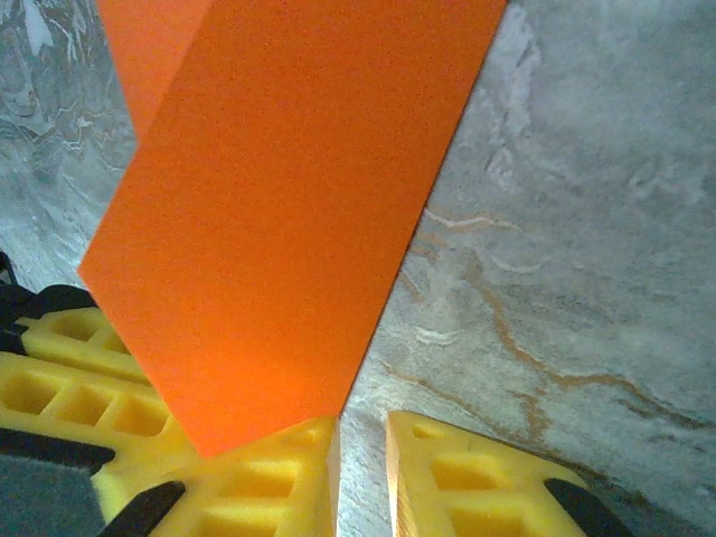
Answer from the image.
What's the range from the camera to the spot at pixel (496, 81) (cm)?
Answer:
approximately 5.9 centimeters
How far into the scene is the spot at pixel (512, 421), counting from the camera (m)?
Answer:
approximately 0.074 meters
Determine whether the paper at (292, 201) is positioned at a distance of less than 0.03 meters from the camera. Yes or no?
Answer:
no
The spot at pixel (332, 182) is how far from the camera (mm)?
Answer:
approximately 73 millimeters
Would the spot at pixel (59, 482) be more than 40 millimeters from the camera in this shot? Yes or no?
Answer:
yes
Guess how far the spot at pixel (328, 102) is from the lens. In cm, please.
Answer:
approximately 6.8 centimeters
